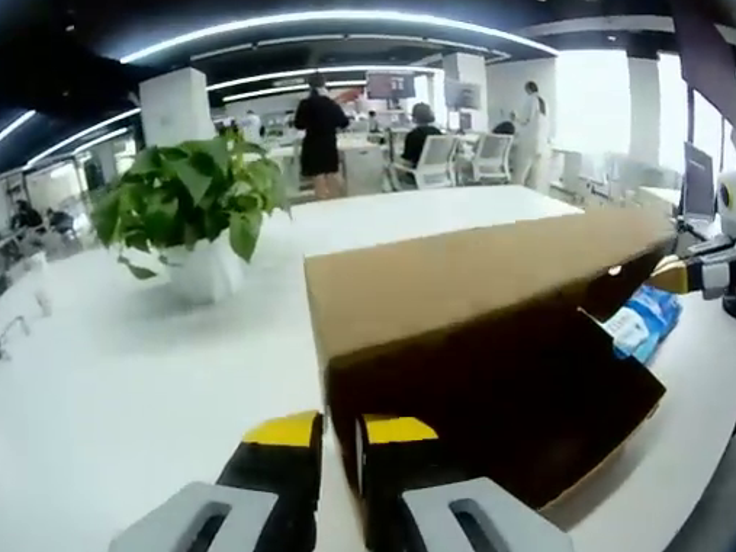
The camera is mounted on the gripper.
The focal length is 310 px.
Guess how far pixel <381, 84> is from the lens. Roughly 2897 mm
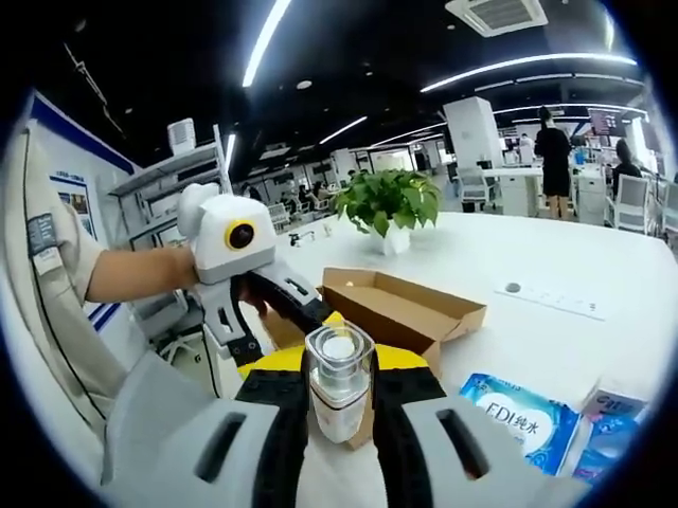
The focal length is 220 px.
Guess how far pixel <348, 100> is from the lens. Roughly 3650 mm
